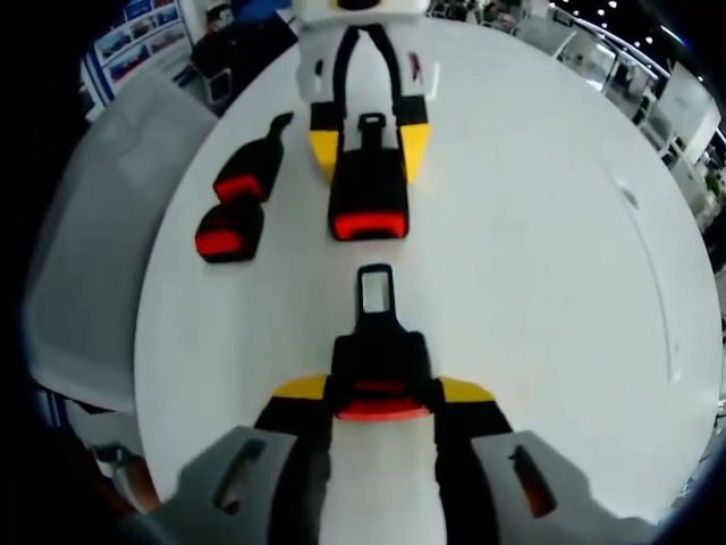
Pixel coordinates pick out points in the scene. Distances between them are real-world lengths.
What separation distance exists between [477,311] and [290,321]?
0.115 metres

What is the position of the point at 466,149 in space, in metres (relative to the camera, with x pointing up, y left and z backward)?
(0.121, -0.087, -0.194)

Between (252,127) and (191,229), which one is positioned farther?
(252,127)

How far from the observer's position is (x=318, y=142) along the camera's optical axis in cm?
14.6

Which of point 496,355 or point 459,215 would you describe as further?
point 459,215

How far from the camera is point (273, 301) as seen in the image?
148 millimetres

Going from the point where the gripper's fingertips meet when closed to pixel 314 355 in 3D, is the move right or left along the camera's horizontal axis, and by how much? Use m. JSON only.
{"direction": "left", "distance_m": 0.040}

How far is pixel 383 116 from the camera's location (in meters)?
0.208

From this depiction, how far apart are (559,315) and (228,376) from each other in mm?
231

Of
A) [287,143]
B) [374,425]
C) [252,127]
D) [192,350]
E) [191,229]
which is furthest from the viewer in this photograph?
[252,127]

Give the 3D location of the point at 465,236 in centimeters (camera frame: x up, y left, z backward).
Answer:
(2.7, -6.3, -15.7)

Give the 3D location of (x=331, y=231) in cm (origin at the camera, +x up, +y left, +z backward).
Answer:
(3.0, 2.9, -15.7)

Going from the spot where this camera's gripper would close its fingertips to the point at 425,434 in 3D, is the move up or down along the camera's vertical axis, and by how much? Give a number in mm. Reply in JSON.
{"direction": "down", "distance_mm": 27}

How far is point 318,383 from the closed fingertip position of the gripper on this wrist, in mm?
45

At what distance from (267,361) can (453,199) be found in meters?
0.174

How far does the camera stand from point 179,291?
6.17 inches

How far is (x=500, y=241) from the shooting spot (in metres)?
0.154

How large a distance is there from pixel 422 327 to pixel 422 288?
24 millimetres

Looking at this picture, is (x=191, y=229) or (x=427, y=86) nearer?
(x=427, y=86)

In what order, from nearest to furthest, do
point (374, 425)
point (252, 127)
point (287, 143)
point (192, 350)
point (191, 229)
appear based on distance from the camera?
1. point (374, 425)
2. point (192, 350)
3. point (191, 229)
4. point (287, 143)
5. point (252, 127)

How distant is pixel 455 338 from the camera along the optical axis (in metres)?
0.132

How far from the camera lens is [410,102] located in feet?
0.424

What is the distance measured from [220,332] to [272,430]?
0.112 m

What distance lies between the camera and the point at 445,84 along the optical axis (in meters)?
0.260

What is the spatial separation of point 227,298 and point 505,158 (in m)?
0.272

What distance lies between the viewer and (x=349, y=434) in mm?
114

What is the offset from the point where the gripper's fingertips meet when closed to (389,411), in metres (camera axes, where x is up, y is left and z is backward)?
(-0.001, -0.003, 0.027)
